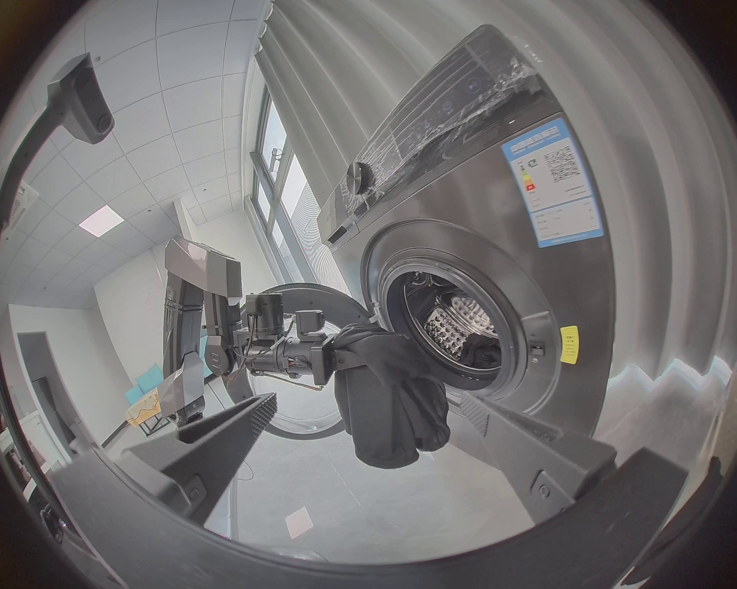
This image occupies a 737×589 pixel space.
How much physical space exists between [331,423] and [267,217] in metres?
3.686

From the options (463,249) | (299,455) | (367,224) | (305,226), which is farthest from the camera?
(305,226)

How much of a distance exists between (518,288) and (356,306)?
1.257ft

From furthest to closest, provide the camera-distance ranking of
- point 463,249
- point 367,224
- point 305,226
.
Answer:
point 305,226, point 367,224, point 463,249

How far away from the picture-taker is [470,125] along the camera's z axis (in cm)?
15.0

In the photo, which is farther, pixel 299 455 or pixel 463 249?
pixel 299 455

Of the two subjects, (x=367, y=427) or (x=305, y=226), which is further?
(x=305, y=226)

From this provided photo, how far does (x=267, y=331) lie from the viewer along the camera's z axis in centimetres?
26.0

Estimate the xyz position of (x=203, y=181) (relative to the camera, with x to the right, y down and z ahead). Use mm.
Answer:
(-2523, -1737, 2248)

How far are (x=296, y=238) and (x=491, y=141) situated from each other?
2.872 m

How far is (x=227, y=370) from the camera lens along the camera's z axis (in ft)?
0.831

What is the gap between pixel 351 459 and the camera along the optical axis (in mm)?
645

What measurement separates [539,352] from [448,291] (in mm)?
493

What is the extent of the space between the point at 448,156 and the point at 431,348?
460mm

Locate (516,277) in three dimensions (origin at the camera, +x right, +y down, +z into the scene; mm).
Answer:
(174, -20, 202)

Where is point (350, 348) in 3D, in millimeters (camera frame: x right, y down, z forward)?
(-24, 73, 263)

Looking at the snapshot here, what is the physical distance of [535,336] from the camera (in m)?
0.208

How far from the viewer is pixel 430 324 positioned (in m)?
0.588

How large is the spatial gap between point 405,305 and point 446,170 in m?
0.367

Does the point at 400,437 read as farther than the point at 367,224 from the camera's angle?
No

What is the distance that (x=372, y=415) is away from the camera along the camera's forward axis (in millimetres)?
255

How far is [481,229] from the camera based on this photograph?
0.209 meters

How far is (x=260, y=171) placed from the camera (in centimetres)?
237.5
